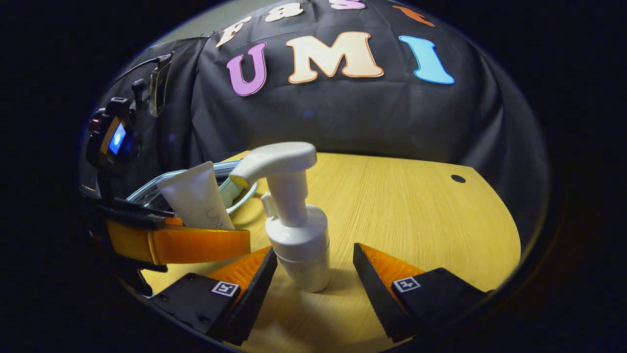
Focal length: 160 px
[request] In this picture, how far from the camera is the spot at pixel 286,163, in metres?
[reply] The depth is 0.073 metres.
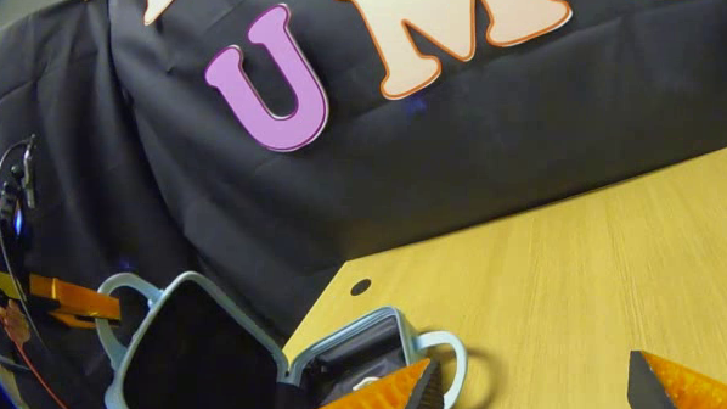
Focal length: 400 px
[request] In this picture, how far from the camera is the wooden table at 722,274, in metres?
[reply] The depth is 0.296 metres.
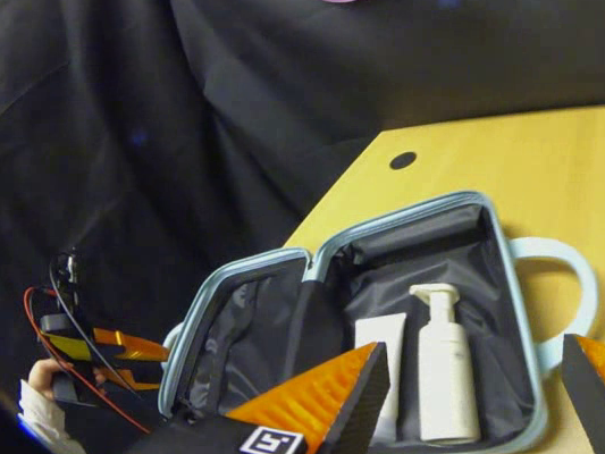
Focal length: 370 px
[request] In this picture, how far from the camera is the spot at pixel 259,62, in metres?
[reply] The depth is 0.736 metres.
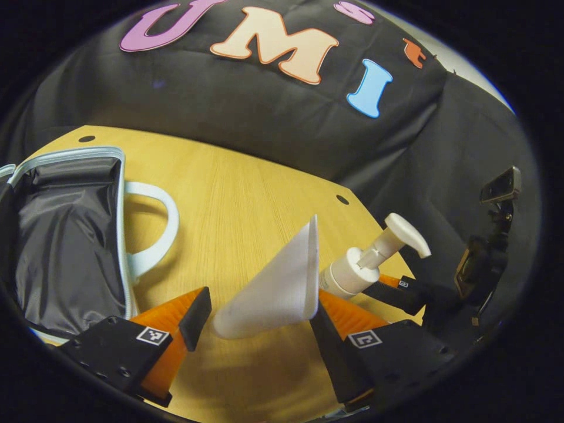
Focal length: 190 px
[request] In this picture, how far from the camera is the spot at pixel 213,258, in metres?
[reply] The depth is 0.225 metres.
